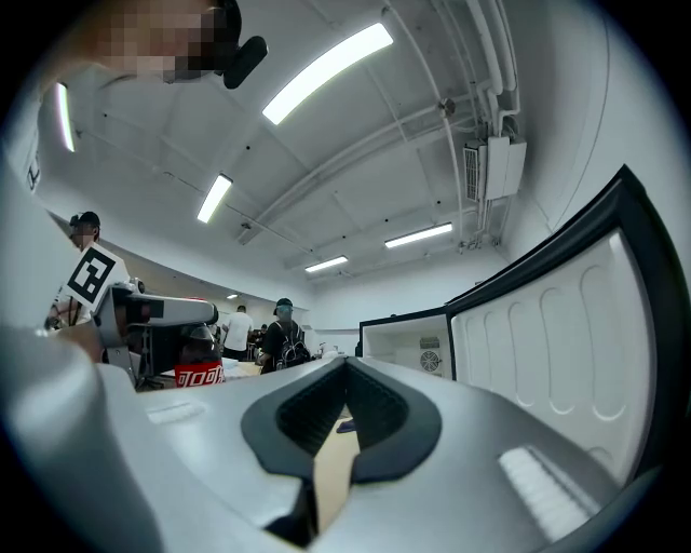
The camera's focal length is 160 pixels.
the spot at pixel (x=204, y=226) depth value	321 cm
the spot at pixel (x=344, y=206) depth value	297 cm
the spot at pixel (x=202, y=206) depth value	192 cm
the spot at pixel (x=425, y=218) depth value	313 cm
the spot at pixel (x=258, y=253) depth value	433 cm
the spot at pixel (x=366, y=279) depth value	490 cm
